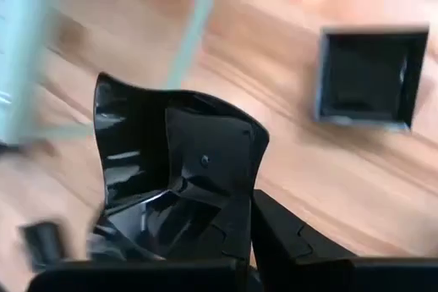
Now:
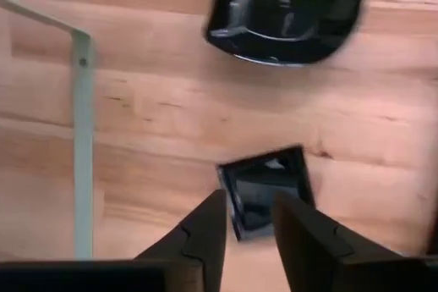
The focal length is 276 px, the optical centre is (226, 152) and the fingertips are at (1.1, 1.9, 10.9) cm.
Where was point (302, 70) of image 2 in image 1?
out of view
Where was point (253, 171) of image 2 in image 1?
[359, 52]
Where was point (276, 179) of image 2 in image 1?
[382, 69]
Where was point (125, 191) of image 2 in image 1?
[225, 46]
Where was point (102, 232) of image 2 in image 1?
[190, 77]
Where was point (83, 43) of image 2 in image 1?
out of view
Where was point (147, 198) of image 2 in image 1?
[241, 58]
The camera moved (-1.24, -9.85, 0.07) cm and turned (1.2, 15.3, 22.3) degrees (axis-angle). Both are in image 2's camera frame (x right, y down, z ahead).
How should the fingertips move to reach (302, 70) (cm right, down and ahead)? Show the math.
In image 1: out of view, so can't triangulate
Depth ≈ 19.5 cm
Right of the camera = (x − centre x) × depth ÷ focal length = (302 − 226) × 19.5 ÷ 276 = 5.4 cm
Down from the camera = (y − centre y) × depth ÷ focal length = (70 − 152) × 19.5 ÷ 276 = -5.8 cm
Offset = (right, down, depth) − fingertips = (5.4, -5.8, 19.5) − (1.1, 1.9, 10.9) = (4.3, -7.7, 8.6) cm
Between the fingers? no
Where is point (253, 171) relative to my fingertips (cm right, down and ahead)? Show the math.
In image 1: (359, 52)
Lens distortion: small
With the camera's turn undone = (359, 52) rotated by (-1.2, -15.3, -22.3) degrees = (236, 39)
Parallax in y = 39 − 171 = -132 px
Pixels from centre = 39 − 152 = -113 px
Depth = (focal length × move down − pixels from centre × move ahead) ÷ parallax = (276 × (-9.85) − (-113) × 0.07) ÷ (-132) = (-2718.6 − (-7.91)) ÷ (-132) = -2710.69 ÷ (-132) = 20.5 cm
Right of the camera = (x − centre x) × depth ÷ focal length = (253 − 226) × 20.5 ÷ 276 = 2.0 cm
Down from the camera = (y − centre y) × depth ÷ focal length = (171 − 152) × 20.5 ÷ 276 = 1.4 cm
Offset = (right, down, depth) − fingertips = (2.0, 1.4, 20.5) − (1.1, 1.9, 10.9) = (0.9, -0.5, 9.6) cm
Between the fingers? no
